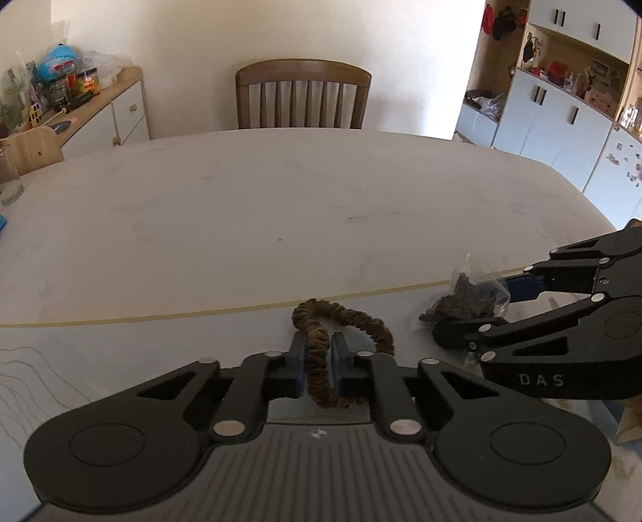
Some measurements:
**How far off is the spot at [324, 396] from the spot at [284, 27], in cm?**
105.2 cm.

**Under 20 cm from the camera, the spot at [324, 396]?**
Yes.

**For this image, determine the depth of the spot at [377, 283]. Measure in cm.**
21.7 cm.

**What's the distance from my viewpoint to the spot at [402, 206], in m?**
0.291 m.

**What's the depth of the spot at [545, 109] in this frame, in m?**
1.522 m.

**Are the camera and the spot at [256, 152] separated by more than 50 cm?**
No.

